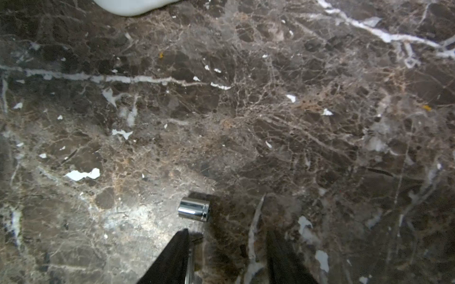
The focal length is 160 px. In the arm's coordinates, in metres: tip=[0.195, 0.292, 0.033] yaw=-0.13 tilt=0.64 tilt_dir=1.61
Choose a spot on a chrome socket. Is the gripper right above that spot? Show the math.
Chrome socket: pixel (194, 209)
Where the gripper would land: (230, 224)
Error right in the picture: about -0.024 m
Error up in the picture: about 0.011 m
Picture right, in the arm's axes = (cos(yaw), sin(yaw)) = (cos(-0.13), sin(-0.13)) = (0.992, -0.130)
Picture up, in the arm's axes = (-sin(yaw), cos(yaw)) = (0.130, 0.992)
Move = error right * picture right + error up * picture up = -0.024 * (0.992, -0.130) + 0.011 * (0.130, 0.992) = (-0.022, 0.014) m
Goal = tip + move = (0.195, 0.292) + (-0.022, 0.014) = (0.173, 0.306) m
Distance to move = sqrt((-0.022)^2 + 0.014^2) = 0.026 m
Lined up (within 0.02 m)? 0.026 >= 0.02, so no
